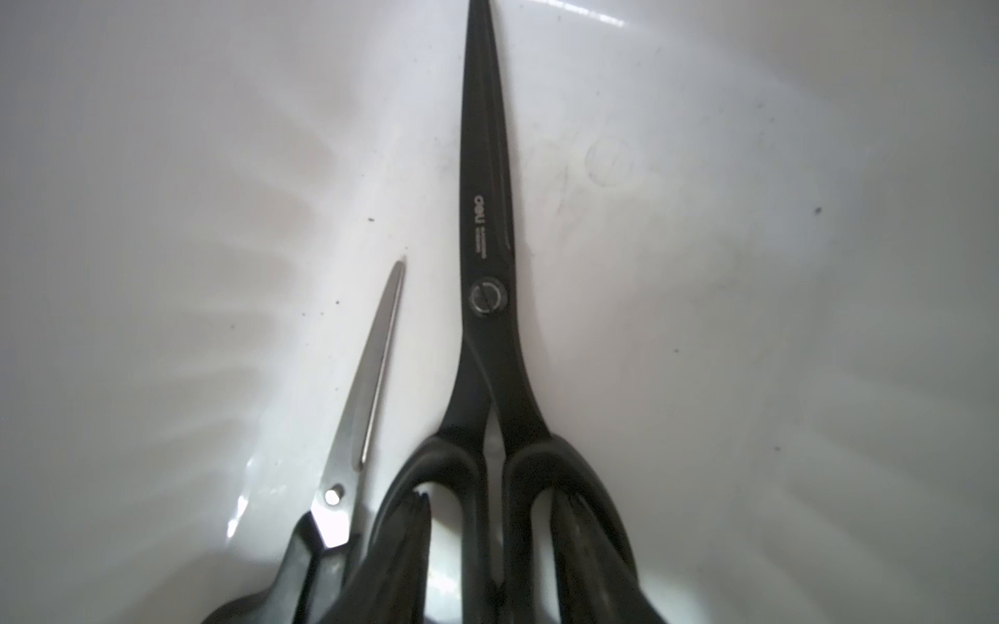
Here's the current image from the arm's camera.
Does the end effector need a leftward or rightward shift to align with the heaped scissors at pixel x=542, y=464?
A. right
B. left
A
